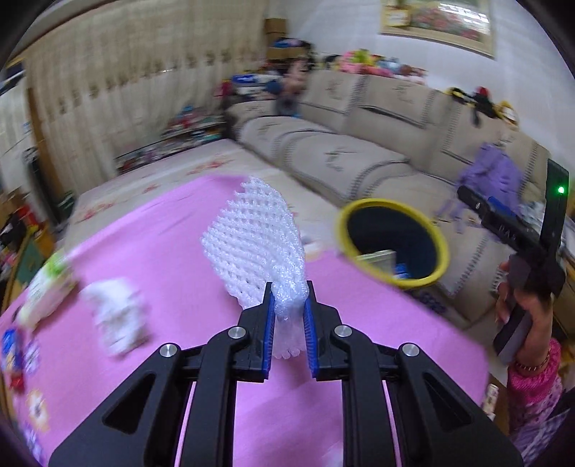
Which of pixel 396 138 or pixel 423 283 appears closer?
pixel 423 283

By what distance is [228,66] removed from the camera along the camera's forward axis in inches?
78.93

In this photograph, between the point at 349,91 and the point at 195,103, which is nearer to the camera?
the point at 349,91

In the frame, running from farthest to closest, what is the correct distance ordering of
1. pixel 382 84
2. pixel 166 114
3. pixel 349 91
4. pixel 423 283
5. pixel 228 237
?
1. pixel 166 114
2. pixel 349 91
3. pixel 382 84
4. pixel 423 283
5. pixel 228 237

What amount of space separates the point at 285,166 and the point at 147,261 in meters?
1.32

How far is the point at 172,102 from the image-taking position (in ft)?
6.51

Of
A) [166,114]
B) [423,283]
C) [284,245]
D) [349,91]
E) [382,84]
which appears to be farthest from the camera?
[166,114]

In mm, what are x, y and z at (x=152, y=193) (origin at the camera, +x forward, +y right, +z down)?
(1397, -975, -320)

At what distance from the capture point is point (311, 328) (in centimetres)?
8.0

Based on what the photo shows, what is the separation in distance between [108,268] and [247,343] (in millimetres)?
301

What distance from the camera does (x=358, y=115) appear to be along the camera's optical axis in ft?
4.76

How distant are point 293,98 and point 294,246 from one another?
7.279 ft

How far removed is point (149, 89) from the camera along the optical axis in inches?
67.38

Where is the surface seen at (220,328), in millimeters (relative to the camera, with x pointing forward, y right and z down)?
(208, -67, 94)

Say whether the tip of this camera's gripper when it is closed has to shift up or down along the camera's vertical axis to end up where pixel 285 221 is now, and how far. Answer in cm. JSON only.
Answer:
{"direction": "up", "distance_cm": 4.6}

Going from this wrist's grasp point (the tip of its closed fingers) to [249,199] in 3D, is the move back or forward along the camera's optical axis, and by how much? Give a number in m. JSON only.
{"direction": "forward", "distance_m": 0.053}

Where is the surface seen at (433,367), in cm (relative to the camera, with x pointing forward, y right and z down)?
(4.9, 4.7, 4.1)

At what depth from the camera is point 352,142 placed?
130.7cm

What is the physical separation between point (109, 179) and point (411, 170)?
9.671 feet

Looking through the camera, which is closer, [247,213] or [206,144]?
[247,213]

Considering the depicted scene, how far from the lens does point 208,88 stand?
2.08m

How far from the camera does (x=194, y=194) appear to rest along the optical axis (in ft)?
1.16

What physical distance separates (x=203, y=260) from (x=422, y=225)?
17.24 inches

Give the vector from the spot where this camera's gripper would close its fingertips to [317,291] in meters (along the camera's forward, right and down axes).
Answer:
(0.116, 0.037, 0.027)

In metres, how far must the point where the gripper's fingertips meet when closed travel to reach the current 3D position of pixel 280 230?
0.05

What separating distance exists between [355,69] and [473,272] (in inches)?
70.05

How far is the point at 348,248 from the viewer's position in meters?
0.35
